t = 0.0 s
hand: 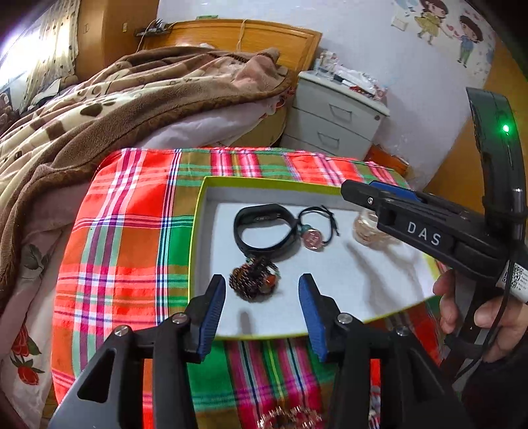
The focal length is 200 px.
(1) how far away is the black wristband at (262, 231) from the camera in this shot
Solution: About 205mm
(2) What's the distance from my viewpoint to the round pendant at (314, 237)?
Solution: About 196mm
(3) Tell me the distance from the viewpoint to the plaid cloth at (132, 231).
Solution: About 172mm
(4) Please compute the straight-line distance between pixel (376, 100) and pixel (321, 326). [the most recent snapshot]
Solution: About 991mm
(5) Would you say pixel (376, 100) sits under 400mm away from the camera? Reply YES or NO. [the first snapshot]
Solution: NO
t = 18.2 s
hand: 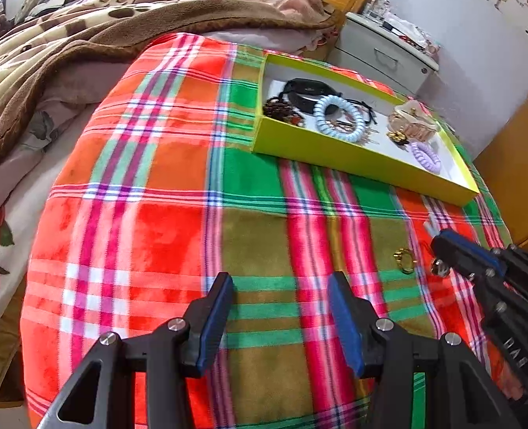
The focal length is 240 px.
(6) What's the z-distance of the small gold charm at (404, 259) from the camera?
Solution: About 167mm
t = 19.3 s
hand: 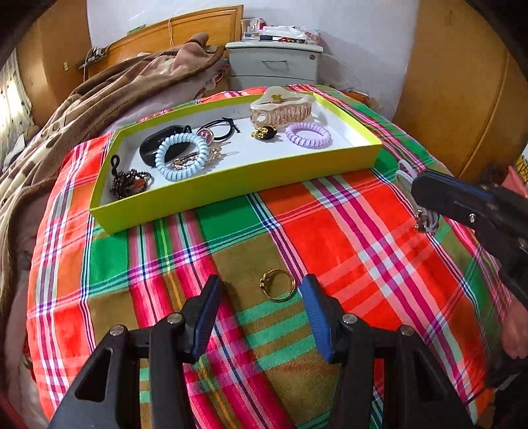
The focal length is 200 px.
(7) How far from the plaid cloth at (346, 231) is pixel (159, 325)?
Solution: About 139mm
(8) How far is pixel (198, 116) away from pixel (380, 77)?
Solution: About 1311mm
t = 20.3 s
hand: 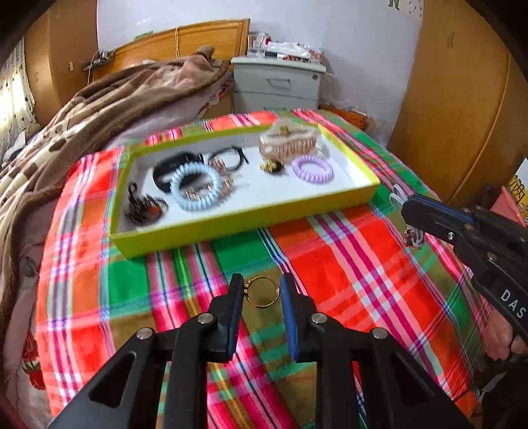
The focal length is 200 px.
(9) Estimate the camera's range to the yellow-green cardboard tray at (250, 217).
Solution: About 170mm
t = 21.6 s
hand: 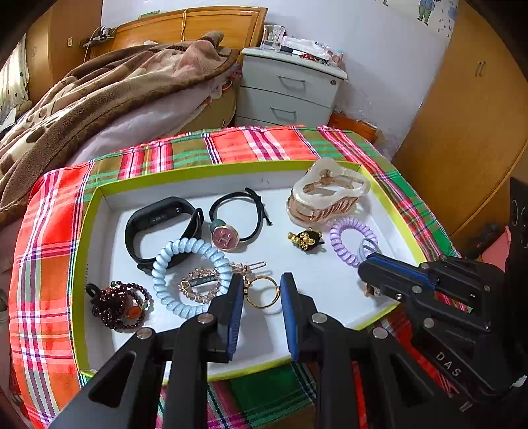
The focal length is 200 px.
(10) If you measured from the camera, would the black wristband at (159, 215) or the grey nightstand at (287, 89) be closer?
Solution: The black wristband
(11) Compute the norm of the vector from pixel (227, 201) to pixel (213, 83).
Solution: About 589mm
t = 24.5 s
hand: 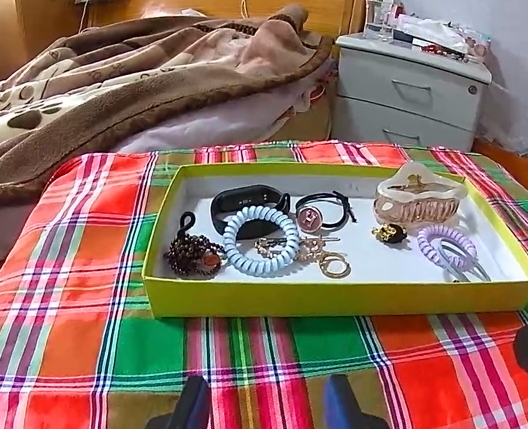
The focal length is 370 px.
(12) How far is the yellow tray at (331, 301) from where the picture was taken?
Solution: About 215mm
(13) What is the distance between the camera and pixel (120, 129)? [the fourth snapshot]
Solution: About 369mm
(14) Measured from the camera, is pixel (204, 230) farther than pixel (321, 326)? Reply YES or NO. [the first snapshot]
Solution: YES
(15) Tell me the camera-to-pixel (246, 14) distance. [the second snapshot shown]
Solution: About 437mm
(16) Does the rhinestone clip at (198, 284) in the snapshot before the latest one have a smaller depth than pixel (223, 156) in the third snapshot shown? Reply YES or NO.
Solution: YES
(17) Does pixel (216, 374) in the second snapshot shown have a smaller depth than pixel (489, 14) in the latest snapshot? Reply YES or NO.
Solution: YES
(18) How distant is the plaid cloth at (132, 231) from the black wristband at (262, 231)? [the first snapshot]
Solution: About 133mm
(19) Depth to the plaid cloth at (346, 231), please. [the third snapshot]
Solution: About 147mm
